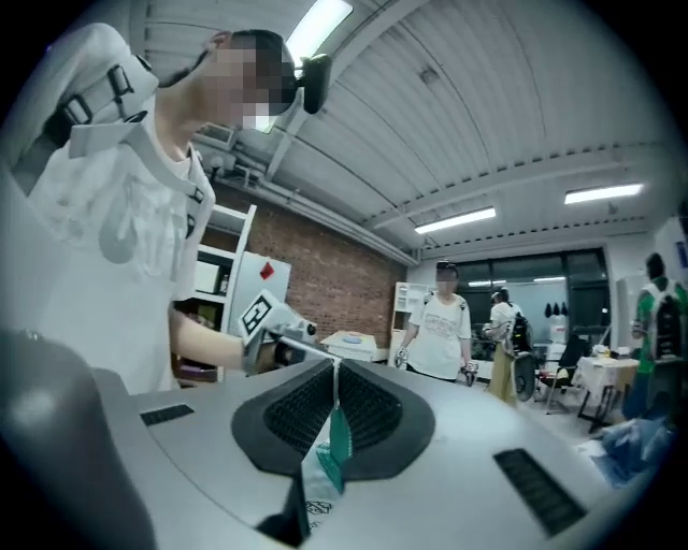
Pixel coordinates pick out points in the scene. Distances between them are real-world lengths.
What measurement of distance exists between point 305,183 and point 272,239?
1.009 m

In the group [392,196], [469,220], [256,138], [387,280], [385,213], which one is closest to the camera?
[256,138]

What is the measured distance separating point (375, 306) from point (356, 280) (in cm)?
75.4

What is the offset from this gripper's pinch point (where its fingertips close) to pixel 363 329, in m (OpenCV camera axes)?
(0.503, 0.936, 3.076)

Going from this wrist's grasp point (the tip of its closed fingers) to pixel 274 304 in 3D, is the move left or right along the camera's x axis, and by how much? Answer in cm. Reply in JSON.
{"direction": "left", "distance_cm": 7.5}

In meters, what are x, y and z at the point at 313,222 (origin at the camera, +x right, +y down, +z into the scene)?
(-0.444, -0.985, 2.654)

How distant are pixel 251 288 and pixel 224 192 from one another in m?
1.536

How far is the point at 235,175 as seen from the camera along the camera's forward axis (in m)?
1.793

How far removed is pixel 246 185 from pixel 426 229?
8.826ft

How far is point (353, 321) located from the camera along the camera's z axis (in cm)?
304.8

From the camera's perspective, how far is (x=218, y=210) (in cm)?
131.7

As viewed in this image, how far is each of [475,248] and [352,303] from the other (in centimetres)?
292.7

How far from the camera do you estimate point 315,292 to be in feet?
8.618

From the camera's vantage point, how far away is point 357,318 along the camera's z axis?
10.184 ft

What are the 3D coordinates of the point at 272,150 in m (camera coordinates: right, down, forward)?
(-0.860, -1.671, 1.667)

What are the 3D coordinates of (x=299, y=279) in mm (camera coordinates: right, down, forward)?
(-620, -10, 2468)

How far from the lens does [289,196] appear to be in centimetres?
204.5

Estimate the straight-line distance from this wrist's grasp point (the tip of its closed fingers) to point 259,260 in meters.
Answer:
1.679

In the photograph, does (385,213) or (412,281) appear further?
(412,281)

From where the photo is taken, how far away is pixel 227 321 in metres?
1.272

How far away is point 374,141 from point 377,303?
288.0 cm

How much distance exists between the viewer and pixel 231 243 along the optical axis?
1.882 m

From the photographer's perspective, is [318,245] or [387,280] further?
[387,280]

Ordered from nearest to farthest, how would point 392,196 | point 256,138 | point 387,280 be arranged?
point 256,138 < point 392,196 < point 387,280

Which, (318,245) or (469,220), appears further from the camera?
(318,245)

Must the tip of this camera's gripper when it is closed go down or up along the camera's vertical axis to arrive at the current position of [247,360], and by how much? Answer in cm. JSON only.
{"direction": "down", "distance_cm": 4.7}

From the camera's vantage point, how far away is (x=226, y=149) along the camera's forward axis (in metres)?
1.409
